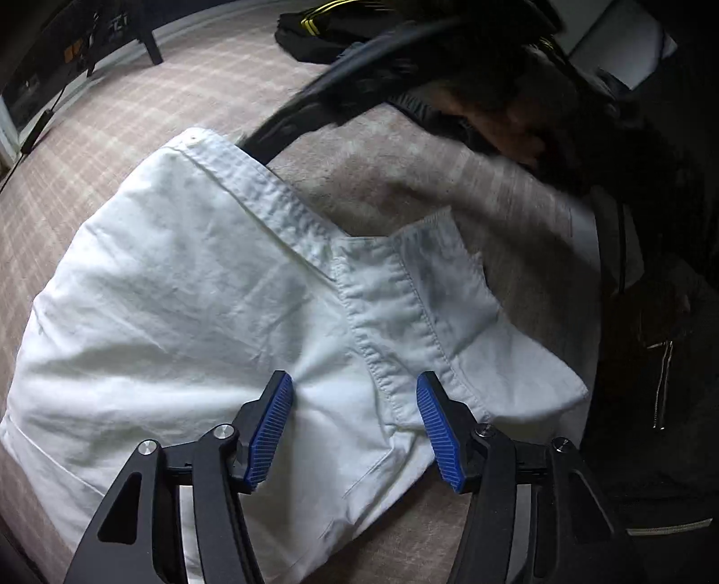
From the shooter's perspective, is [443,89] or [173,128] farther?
[173,128]

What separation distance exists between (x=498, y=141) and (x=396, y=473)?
0.188 metres

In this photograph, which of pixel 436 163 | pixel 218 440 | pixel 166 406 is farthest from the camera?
pixel 436 163

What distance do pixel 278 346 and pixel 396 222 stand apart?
0.333 feet

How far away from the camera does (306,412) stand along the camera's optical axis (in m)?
0.116

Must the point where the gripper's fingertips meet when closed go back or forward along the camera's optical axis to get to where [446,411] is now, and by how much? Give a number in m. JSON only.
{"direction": "back", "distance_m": 0.044}

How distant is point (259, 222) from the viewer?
127mm

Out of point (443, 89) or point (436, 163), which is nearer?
point (443, 89)

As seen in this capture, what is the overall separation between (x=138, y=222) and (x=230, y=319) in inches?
2.93

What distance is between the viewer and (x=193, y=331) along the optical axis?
0.110m

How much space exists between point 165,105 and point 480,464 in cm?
33.0

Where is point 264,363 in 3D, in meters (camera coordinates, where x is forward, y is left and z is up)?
(0.118, 0.042, -0.027)

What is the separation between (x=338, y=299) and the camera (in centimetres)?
13.2

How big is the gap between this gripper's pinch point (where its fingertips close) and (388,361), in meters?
0.017

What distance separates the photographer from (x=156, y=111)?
0.158 meters

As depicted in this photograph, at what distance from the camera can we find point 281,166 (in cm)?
15.9

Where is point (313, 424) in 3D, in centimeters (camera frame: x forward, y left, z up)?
(11.5, 1.9, -5.5)

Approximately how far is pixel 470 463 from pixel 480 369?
7.6 cm

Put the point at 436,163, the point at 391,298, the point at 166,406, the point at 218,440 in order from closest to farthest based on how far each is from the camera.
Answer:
the point at 218,440
the point at 166,406
the point at 391,298
the point at 436,163

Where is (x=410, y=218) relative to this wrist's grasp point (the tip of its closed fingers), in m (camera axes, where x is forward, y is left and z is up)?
(0.038, -0.034, 0.088)

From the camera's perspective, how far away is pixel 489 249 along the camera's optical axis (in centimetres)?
17.6

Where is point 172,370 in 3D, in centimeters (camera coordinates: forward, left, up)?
(10.2, 8.3, -3.1)

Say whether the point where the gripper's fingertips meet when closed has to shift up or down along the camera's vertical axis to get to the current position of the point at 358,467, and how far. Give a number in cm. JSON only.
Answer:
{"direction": "down", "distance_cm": 4.1}

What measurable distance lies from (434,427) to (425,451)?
0.041m

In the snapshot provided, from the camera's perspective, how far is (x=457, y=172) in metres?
0.194

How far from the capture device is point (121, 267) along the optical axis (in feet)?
0.315
